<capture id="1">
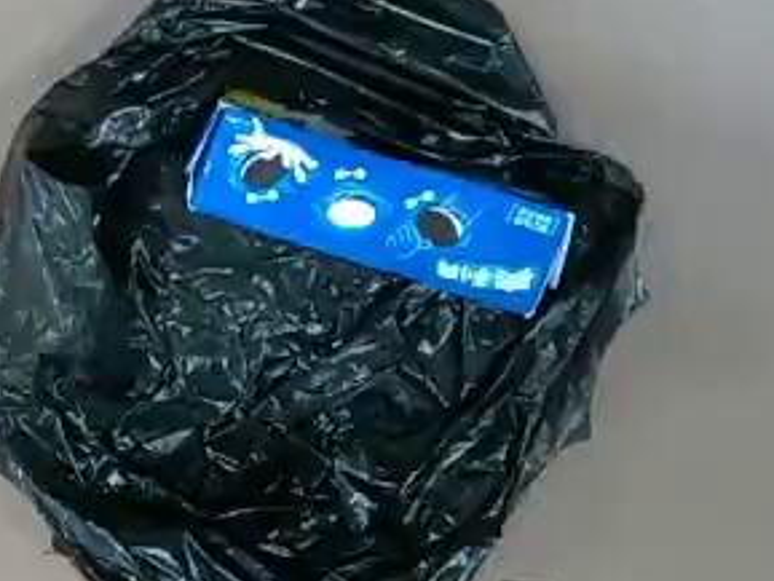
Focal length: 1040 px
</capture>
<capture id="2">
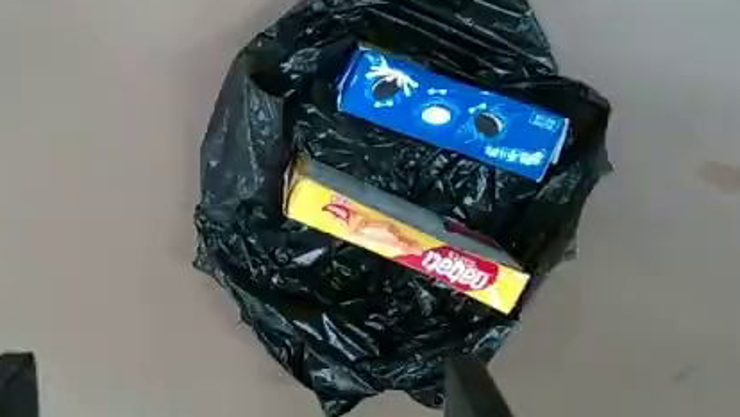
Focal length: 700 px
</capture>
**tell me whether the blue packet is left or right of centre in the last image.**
right

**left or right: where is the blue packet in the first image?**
left

